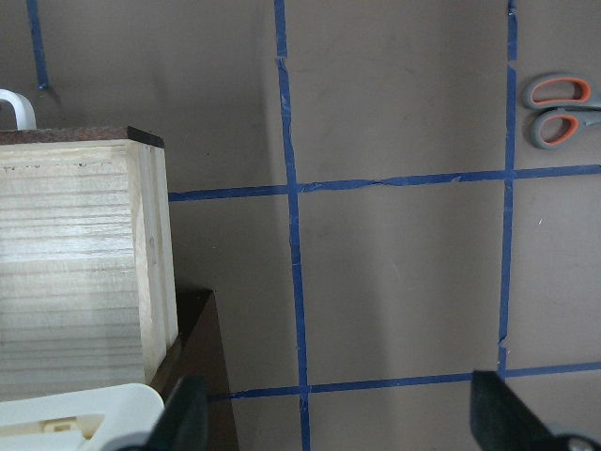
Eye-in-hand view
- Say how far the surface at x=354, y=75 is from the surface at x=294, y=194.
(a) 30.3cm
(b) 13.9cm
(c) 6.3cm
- b
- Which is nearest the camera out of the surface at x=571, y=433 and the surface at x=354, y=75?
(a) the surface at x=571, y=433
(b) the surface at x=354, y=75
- b
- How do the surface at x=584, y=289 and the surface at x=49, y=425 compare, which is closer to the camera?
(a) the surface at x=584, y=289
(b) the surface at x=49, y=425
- b
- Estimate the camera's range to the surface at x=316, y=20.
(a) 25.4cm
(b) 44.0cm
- b
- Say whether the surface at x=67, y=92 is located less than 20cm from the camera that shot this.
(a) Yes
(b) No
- b
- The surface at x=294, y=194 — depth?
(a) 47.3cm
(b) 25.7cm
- a
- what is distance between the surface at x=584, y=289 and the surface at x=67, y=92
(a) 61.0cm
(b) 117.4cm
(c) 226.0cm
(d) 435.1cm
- a
